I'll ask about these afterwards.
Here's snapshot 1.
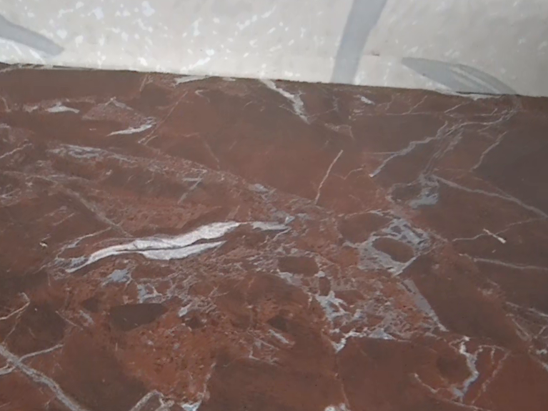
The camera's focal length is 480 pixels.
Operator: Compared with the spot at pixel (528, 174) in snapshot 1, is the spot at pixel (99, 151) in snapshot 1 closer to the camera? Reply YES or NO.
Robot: YES.
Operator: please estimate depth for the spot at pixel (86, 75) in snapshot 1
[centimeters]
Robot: 37.4
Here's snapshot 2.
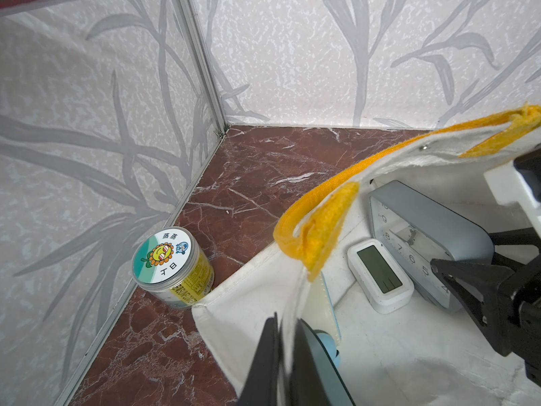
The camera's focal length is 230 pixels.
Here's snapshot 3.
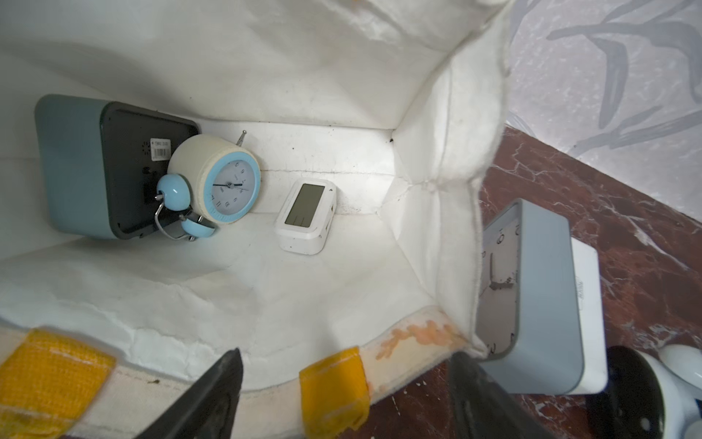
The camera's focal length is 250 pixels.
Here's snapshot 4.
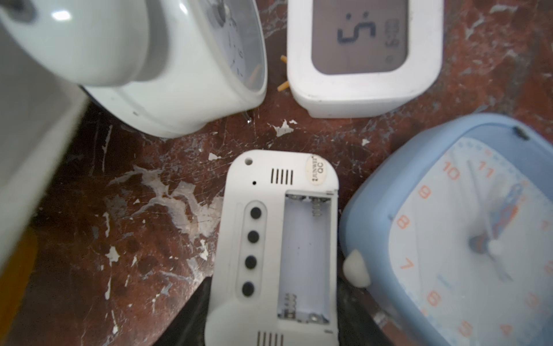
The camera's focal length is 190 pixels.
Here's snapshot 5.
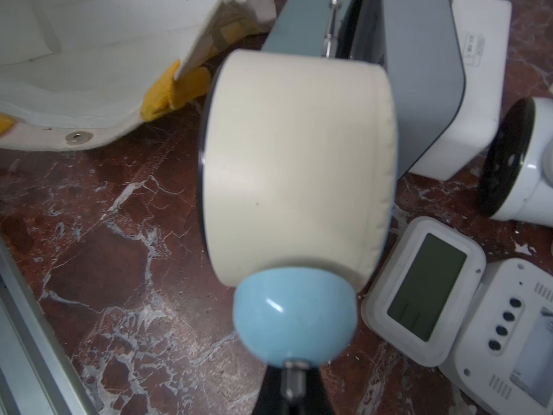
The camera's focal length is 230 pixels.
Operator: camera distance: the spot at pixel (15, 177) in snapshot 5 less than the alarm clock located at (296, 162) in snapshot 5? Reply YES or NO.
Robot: NO.
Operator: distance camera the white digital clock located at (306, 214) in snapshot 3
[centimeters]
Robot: 27.0
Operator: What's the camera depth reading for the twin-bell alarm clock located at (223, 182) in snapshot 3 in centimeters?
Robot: 25.3
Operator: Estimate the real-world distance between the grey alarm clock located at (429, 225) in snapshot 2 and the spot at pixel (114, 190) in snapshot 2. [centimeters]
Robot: 46.9
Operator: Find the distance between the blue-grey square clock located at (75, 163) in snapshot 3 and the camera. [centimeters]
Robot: 16.8
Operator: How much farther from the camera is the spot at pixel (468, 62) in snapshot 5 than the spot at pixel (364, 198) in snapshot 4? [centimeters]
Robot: 7.2
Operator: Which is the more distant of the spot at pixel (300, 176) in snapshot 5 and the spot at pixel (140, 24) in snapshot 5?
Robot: spot at pixel (140, 24) in snapshot 5
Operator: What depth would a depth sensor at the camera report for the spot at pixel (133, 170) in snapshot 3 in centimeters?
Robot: 19.6
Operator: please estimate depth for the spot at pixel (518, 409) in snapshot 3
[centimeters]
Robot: 6.5
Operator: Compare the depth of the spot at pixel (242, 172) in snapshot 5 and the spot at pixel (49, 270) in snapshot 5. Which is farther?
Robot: spot at pixel (49, 270) in snapshot 5
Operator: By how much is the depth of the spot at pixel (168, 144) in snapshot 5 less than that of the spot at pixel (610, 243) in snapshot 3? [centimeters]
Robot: 7.1
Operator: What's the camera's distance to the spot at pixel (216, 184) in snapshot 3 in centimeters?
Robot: 24.5
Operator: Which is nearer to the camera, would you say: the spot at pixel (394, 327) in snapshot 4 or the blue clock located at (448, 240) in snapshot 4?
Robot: blue clock located at (448, 240) in snapshot 4
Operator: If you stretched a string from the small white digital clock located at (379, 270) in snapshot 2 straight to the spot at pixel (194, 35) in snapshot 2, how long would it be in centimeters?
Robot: 58.0
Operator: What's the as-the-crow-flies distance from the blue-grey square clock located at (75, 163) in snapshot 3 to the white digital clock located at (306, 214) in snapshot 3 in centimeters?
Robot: 17.8
